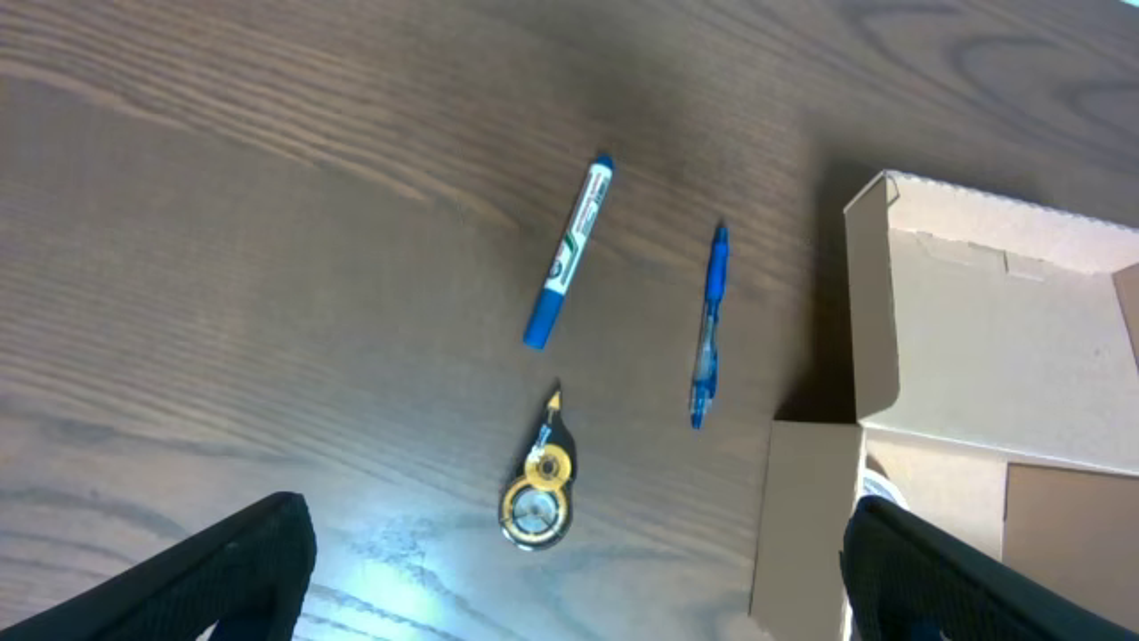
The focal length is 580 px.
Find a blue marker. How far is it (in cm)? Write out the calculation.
Position in the image: (566, 259)
Edges: (532, 347), (608, 155)
Span in pixels = sqrt((608 - 532)^2 + (347 - 155)^2) = 206 px
Real span: about 14.1 cm
Distance = focal length * real span / span in pixels = 580 * 14.1 / 206 = 39.7 cm
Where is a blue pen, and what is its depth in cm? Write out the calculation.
Position in the image: (705, 373)
Edges: (700, 428), (720, 224)
Span in pixels = sqrt((720 - 700)^2 + (428 - 224)^2) = 205 px
Real span: about 14.4 cm
Distance = focal length * real span / span in pixels = 580 * 14.4 / 205 = 40.7 cm
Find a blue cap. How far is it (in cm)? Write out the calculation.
Position in the image: (547, 305)
Edges: (532, 347), (553, 292)
Span in pixels = sqrt((553 - 532)^2 + (347 - 292)^2) = 59 px
Real span: about 3.8 cm
Distance = focal length * real span / span in pixels = 580 * 3.8 / 59 = 37.4 cm
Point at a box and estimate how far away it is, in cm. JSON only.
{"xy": [993, 278], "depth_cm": 33.8}
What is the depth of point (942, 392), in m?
0.311
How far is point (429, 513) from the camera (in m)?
0.362
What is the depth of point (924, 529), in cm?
7.9
